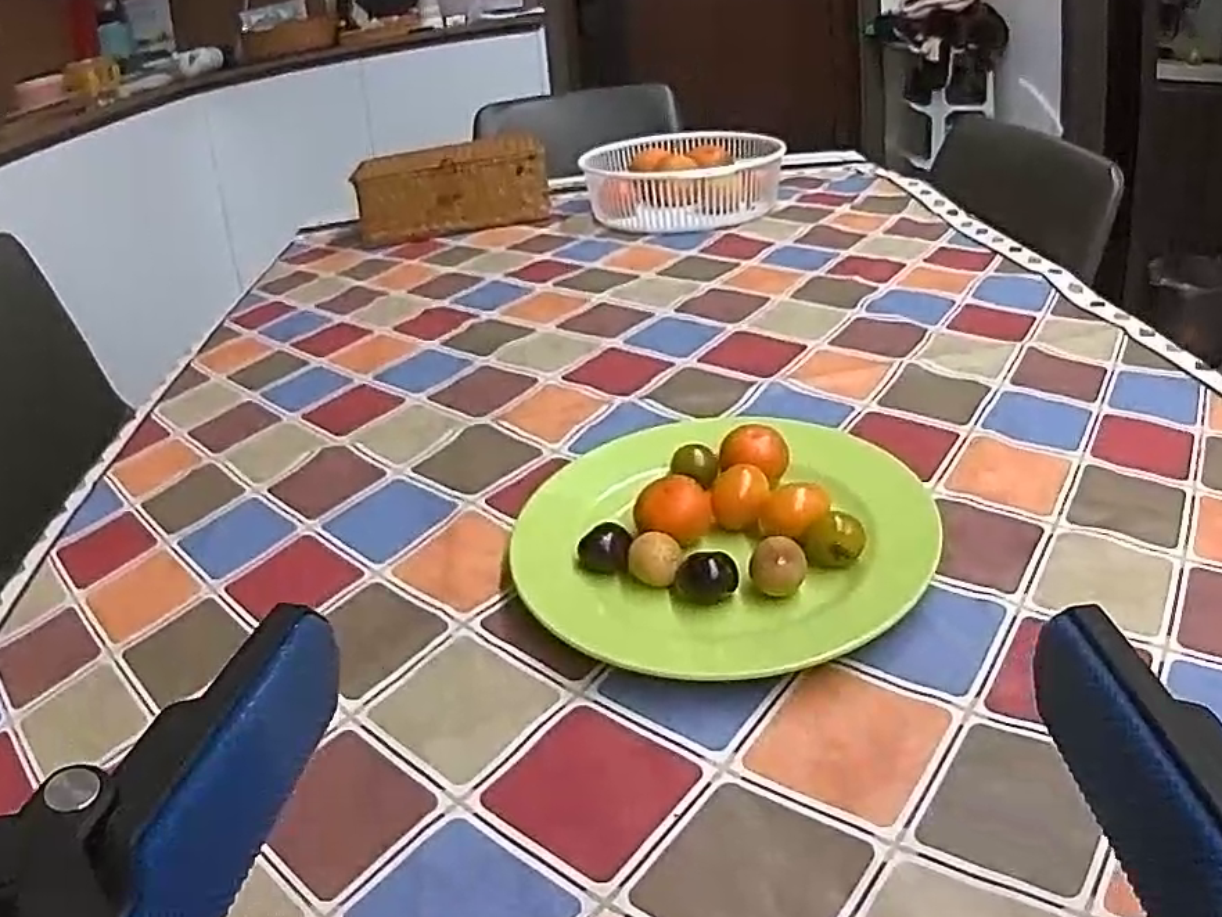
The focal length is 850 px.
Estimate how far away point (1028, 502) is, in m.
0.47
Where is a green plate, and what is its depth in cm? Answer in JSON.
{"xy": [629, 625], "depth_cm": 38.9}
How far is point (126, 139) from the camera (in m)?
1.44
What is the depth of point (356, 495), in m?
0.52
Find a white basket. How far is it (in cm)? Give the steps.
Location: (730, 193)
Edges: (587, 187), (778, 176)
Apparent size = sqrt((778 - 587)**2 + (187 - 176)**2) = 191 px
Actual size ~ 23.1 cm
Distance from the camera = focal length * actual size / apparent size = 850 * 23.1 / 191 = 102.8 cm
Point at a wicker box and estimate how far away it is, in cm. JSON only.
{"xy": [460, 187], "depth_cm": 106.6}
